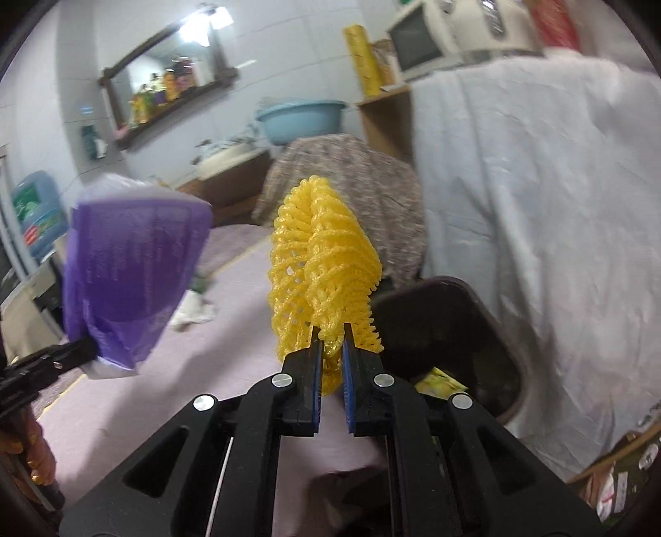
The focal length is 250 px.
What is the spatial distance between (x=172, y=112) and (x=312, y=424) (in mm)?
1442

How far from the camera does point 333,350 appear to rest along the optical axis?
0.109m

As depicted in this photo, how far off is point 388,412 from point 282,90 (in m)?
1.300

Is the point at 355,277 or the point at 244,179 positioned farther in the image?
the point at 244,179

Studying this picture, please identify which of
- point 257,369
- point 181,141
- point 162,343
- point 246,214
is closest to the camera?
point 257,369

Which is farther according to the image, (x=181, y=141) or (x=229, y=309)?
(x=181, y=141)

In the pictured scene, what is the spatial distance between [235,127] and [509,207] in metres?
1.198

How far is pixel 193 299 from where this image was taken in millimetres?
272

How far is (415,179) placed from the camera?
861 mm

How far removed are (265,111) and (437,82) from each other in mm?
595

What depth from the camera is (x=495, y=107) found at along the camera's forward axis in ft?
0.884

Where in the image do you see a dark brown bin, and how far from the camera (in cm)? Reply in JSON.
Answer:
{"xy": [455, 338], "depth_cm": 46.0}

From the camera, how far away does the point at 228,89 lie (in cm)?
93.8

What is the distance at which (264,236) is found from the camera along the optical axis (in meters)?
0.435

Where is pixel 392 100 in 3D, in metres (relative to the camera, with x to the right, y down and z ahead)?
(0.295, -0.800, 1.016)

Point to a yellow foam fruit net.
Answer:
(322, 264)

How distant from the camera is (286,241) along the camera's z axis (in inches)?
4.94

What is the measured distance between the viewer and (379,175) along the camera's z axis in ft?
2.678

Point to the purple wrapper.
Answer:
(131,272)

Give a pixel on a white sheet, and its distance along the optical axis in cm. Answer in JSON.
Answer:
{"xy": [537, 206], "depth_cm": 24.7}

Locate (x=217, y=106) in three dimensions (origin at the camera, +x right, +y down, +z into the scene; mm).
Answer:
(-554, -783, 972)
